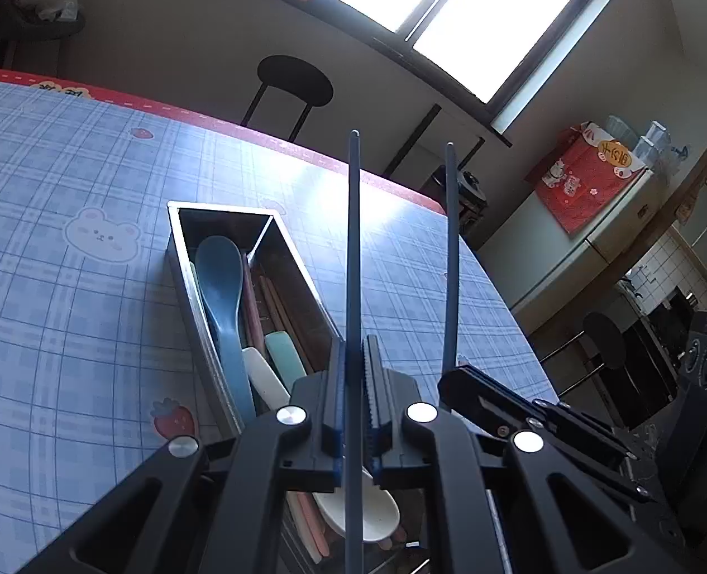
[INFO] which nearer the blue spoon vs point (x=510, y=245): blue spoon
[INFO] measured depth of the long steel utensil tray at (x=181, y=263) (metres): 0.19
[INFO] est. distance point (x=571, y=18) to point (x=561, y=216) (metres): 1.11
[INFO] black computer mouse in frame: No
